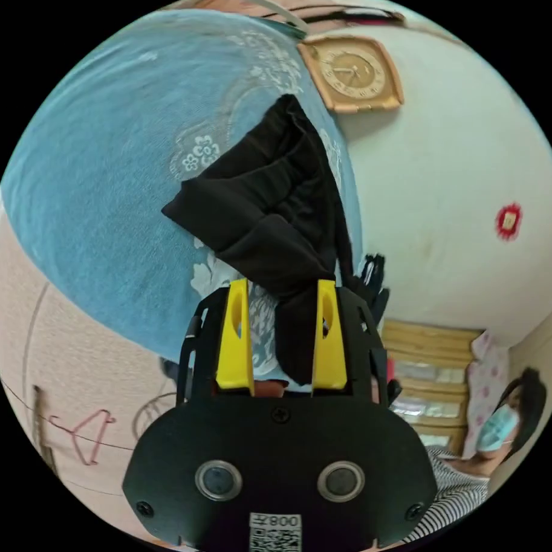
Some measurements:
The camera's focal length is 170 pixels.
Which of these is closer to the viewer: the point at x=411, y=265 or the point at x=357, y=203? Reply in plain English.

Comparing how far the point at x=411, y=265 and the point at x=357, y=203 are from the camera, the nearer is the point at x=357, y=203.

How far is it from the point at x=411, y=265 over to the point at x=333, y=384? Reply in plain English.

The vector from the point at x=411, y=265 to the point at x=333, y=384 has a length of 58.2 inches.

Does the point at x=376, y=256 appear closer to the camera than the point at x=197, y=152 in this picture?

No.

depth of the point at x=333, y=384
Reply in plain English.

The z-distance from the camera to the point at x=333, y=384 is 2.3 inches.

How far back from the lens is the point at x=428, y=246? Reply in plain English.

The point at x=428, y=246 sits 35.0 inches from the camera.

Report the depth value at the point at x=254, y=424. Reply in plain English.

In this image, the depth of the point at x=254, y=424 is roughly 1.6 inches.

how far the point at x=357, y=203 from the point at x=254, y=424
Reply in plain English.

The distance from the point at x=357, y=203 to the point at x=254, y=424 is 43.7 inches.

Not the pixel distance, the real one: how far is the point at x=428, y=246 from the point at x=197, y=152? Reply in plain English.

The estimated distance from the point at x=197, y=152 to the point at x=428, y=246 is 54.0 inches.

